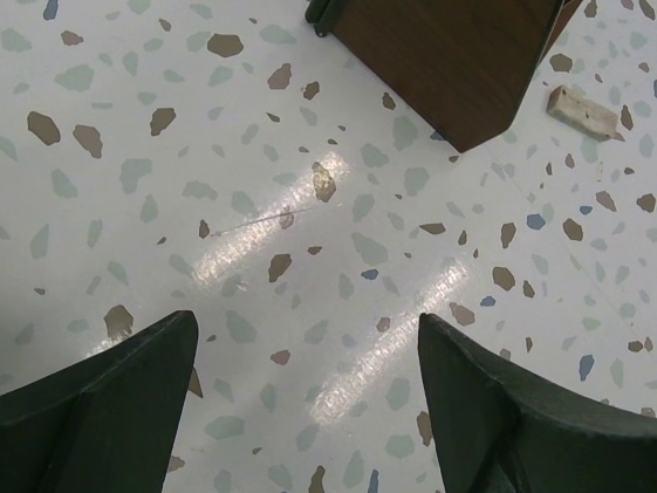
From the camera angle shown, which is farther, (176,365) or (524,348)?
(524,348)

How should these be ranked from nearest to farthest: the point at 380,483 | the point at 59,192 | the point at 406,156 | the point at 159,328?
the point at 159,328 < the point at 59,192 < the point at 380,483 < the point at 406,156

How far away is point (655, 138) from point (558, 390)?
372 mm

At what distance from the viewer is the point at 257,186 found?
10.67 inches

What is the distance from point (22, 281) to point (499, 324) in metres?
0.282

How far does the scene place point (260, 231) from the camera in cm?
26.8

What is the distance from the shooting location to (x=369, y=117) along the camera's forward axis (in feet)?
0.974

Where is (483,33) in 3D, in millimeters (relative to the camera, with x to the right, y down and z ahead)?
(76, -104, 222)

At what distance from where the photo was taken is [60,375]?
3.61 inches

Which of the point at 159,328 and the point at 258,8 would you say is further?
the point at 258,8

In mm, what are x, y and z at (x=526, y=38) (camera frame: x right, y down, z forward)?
(92, -97, 209)

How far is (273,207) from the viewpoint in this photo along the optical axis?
0.272 meters

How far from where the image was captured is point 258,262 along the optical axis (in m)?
0.265

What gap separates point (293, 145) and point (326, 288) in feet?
0.294

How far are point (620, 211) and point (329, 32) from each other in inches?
9.97

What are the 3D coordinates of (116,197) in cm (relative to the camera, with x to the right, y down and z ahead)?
(-11.6, -2.7, 24.9)

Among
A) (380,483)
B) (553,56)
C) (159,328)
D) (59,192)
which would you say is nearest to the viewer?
(159,328)

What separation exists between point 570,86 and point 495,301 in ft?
0.596

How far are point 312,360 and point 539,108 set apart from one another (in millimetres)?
247

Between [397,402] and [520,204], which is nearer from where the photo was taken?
[397,402]

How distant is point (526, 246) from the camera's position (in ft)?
1.039

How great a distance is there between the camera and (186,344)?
0.138 meters

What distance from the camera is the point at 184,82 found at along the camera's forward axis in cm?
26.7
